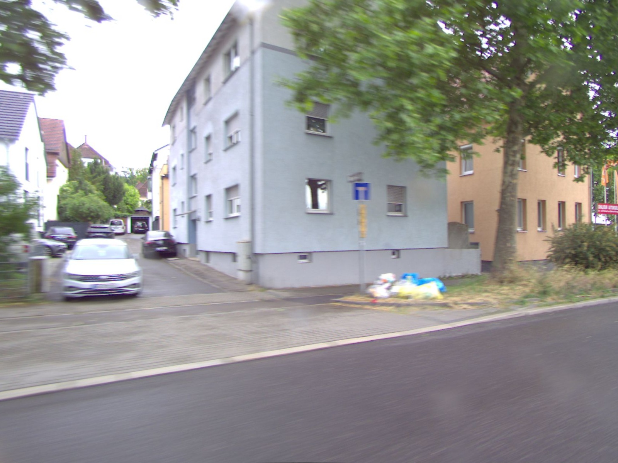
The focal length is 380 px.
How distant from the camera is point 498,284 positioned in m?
9.42

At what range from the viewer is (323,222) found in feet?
43.6

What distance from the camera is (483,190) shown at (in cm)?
1960

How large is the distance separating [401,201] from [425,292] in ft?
25.0

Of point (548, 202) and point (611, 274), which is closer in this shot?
point (611, 274)

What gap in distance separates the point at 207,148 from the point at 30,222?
312 inches

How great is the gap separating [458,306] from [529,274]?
324 cm

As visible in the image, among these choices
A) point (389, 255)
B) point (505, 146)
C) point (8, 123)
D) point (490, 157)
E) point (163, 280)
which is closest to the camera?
point (505, 146)

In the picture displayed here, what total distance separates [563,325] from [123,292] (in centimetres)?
1025

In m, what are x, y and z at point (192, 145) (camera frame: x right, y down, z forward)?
(-6.06, -4.30, 19.78)

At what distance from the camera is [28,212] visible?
32.5 feet

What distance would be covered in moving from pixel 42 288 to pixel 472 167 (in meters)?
19.2

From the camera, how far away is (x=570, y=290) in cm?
958

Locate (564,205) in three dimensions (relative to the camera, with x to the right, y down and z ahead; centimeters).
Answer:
(1470, -142, 2200)

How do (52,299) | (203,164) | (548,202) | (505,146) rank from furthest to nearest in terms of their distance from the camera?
(548,202) → (203,164) → (505,146) → (52,299)

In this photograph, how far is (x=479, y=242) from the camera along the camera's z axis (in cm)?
1984

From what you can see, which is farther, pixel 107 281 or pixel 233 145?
pixel 233 145

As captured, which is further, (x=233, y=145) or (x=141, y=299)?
(x=233, y=145)

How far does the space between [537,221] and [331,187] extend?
45.6ft

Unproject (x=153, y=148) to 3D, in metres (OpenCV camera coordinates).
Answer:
(-15.42, -7.94, 37.71)

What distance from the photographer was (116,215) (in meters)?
51.1

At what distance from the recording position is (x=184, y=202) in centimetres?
2074

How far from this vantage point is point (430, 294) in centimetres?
841
